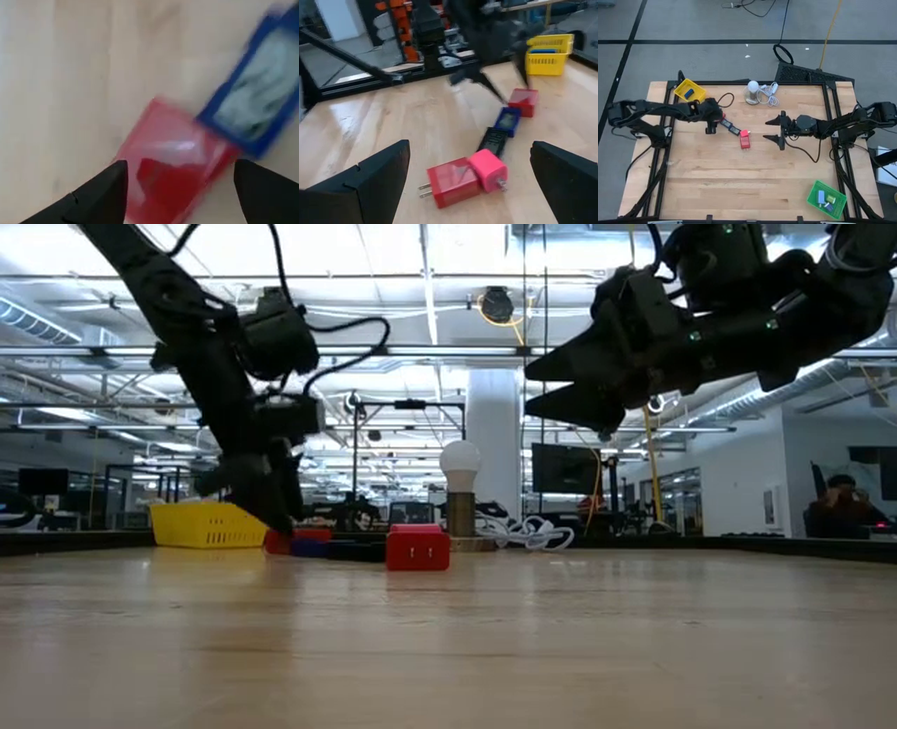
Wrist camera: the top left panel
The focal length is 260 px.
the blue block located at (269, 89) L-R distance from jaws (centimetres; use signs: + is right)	4
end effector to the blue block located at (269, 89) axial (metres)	0.02
